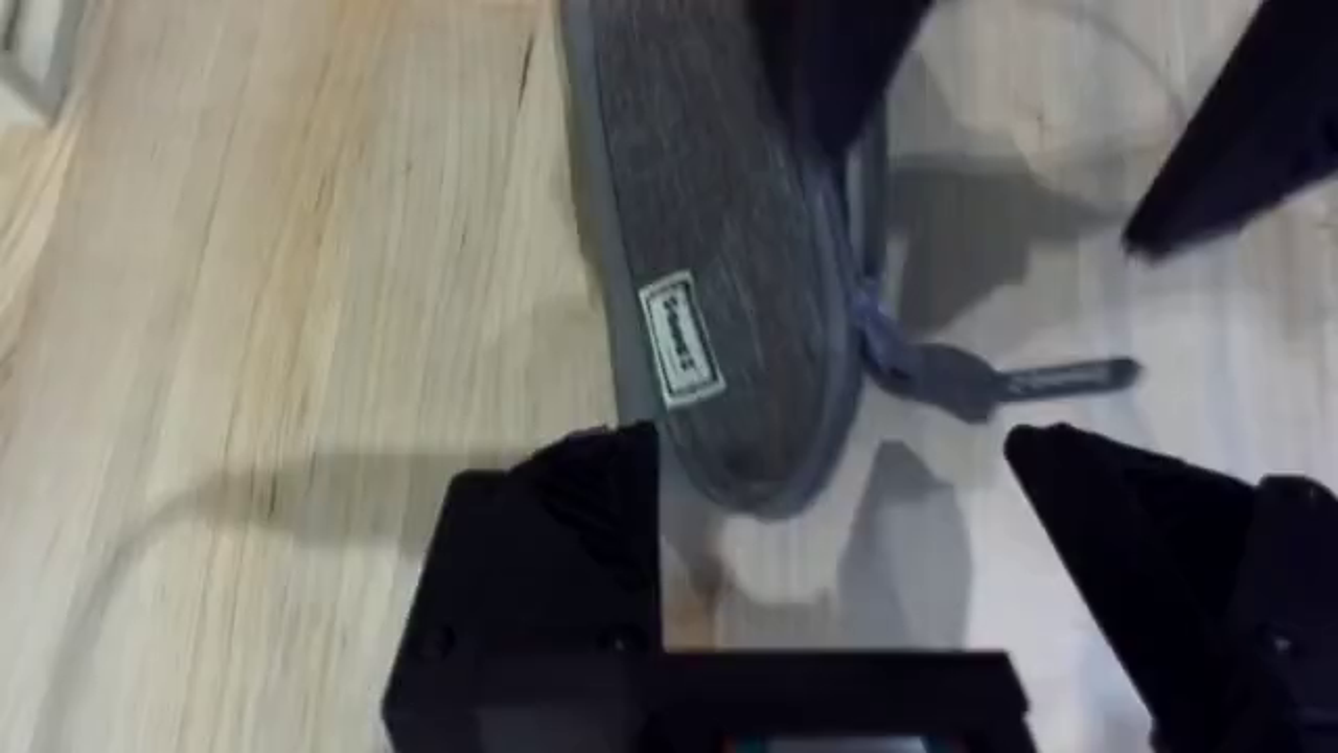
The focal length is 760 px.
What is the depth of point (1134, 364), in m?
0.302
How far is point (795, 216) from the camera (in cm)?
18.7
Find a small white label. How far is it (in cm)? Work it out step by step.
Position in the image: (684, 358)
Edges: (659, 280), (697, 400)
Size in the image = sqrt((697 - 659)^2 + (400 - 280)^2) = 126 px
Real size ≈ 3.7 cm
Distance from the camera = focal length * real size / size in the image = 760 * 3.7 / 126 = 22.3 cm
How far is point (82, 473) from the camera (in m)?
0.228
